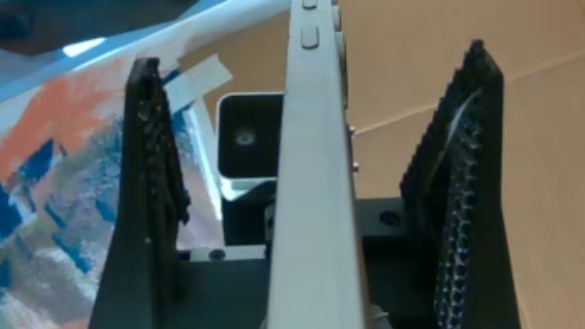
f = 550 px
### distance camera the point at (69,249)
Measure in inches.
around 36.9 inches

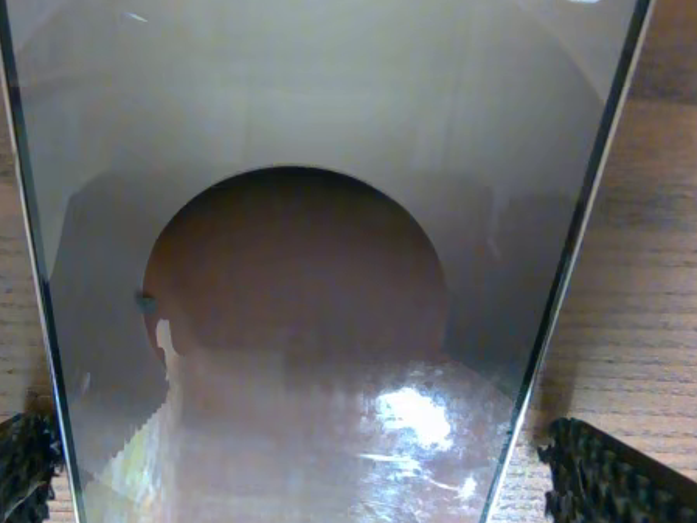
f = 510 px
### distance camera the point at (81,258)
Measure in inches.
around 2.9 inches

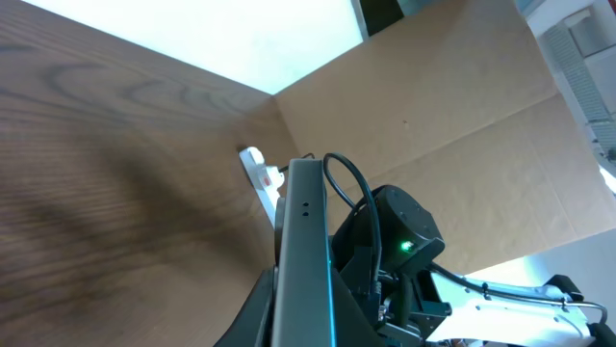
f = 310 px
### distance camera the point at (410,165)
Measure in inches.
around 39.2 inches

